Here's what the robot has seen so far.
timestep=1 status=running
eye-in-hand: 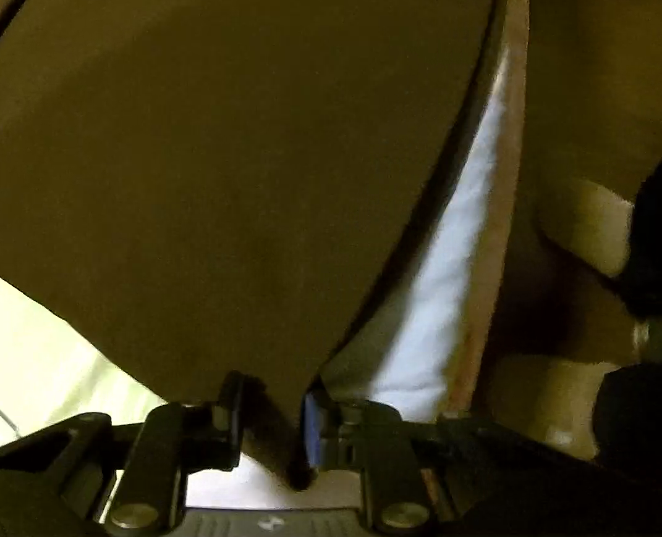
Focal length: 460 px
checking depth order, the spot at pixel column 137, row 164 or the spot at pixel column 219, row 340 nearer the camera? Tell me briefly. The spot at pixel column 219, row 340 sits closer.
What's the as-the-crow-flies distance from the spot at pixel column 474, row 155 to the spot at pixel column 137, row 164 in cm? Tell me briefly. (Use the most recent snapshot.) About 14.4 centimeters apart.
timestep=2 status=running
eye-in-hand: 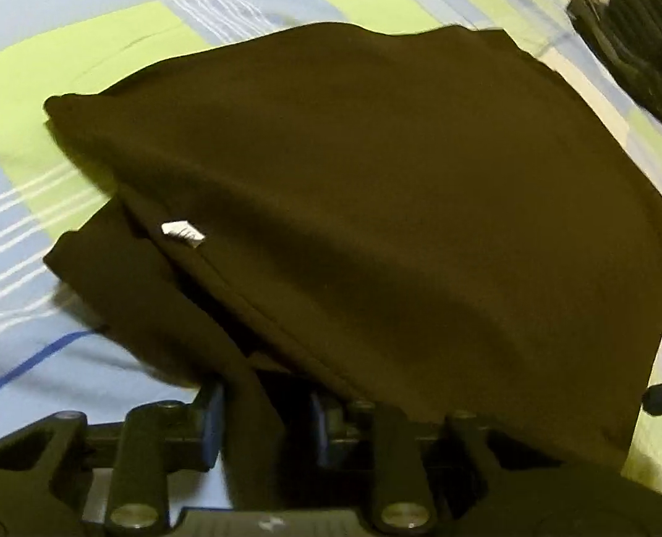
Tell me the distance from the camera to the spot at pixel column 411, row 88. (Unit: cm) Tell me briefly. Depth: 27.5 centimeters.
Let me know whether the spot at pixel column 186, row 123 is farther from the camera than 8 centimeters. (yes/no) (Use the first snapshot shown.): Yes
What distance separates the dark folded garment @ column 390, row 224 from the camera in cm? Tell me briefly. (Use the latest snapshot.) Close to 20.6 centimeters.
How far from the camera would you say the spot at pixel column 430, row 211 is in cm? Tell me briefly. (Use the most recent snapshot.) Estimated at 22.4 centimeters.
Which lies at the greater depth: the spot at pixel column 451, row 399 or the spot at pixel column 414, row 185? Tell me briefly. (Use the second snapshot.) The spot at pixel column 414, row 185 is more distant.
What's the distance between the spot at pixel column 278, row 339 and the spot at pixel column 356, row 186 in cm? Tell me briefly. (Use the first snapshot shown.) ~6.3 centimeters
